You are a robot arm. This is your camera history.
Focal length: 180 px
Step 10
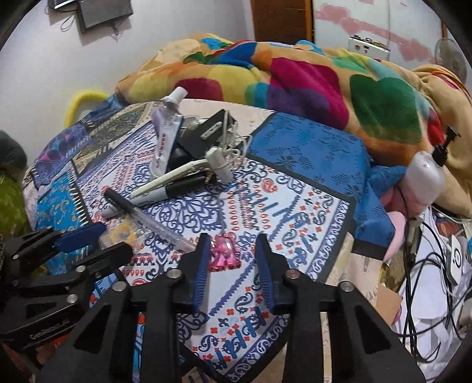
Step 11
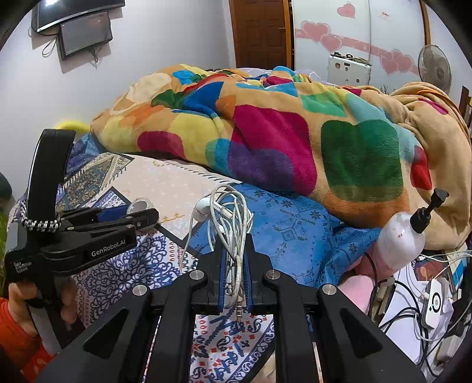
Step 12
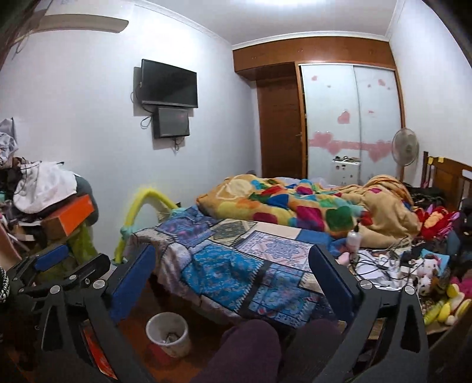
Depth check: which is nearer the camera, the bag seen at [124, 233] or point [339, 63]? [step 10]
bag seen at [124, 233]
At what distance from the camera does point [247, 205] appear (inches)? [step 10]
6.0
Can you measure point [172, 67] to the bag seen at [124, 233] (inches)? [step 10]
18.7
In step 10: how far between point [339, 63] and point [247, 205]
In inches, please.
13.4
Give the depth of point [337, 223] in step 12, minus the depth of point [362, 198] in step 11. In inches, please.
21.6
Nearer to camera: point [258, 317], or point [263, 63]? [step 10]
point [258, 317]
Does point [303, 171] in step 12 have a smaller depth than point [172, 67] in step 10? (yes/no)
No.
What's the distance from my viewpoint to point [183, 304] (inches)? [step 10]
2.5
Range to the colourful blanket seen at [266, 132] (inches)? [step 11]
10.6
